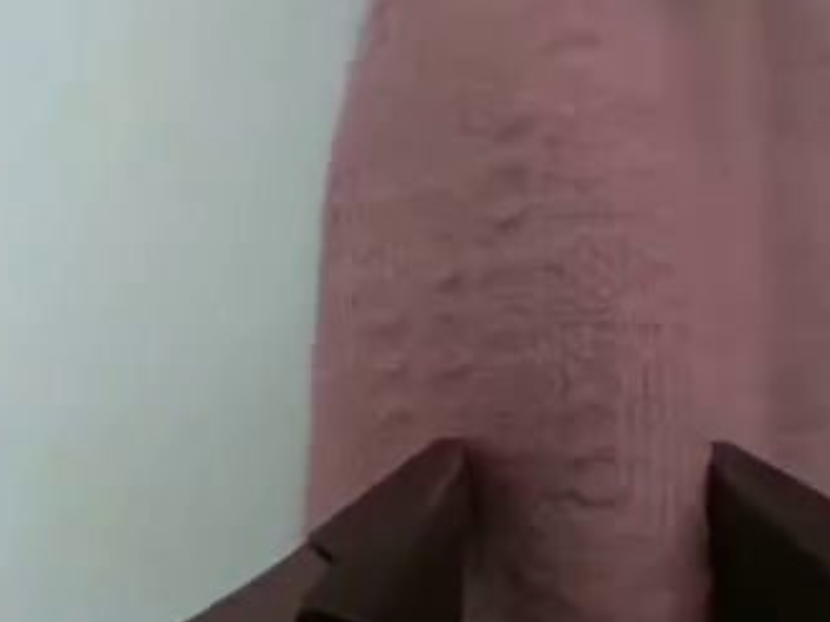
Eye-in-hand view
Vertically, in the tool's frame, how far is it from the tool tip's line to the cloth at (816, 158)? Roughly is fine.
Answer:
0.03 meters up
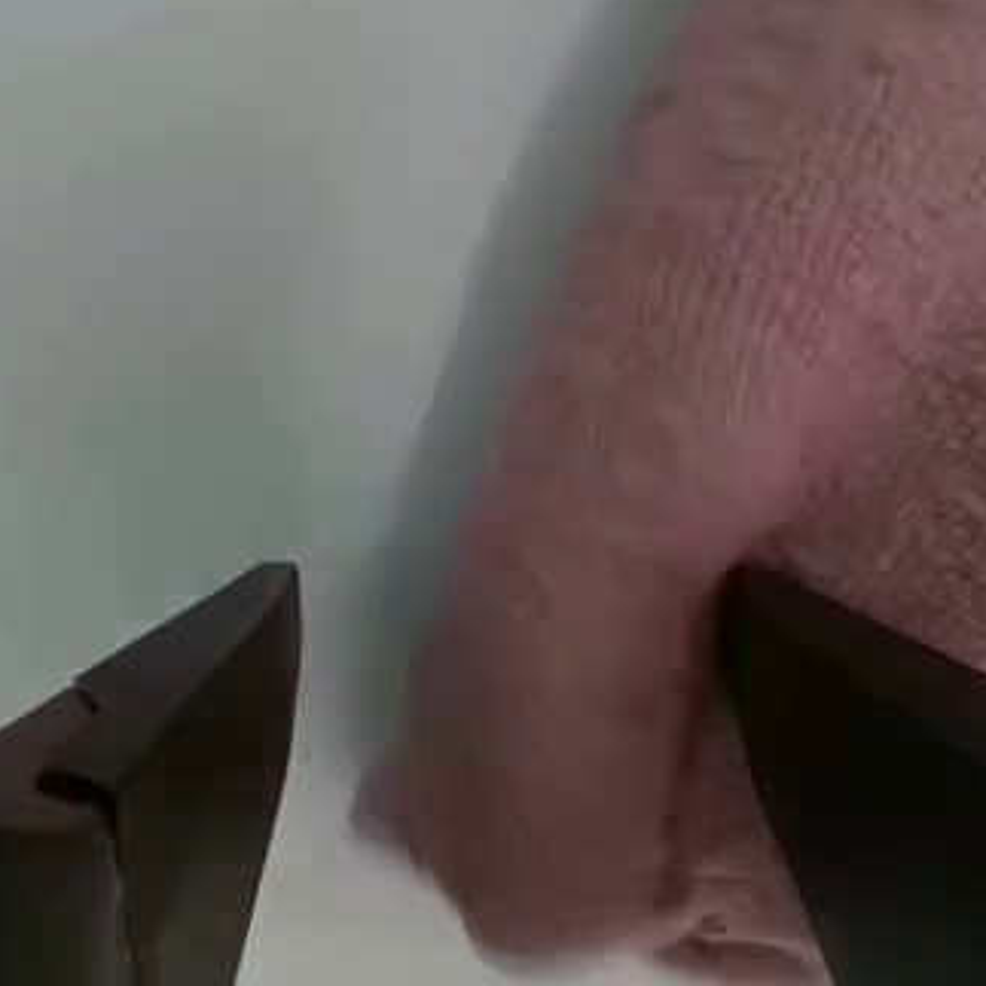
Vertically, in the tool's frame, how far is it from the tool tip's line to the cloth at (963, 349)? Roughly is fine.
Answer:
0.03 meters up
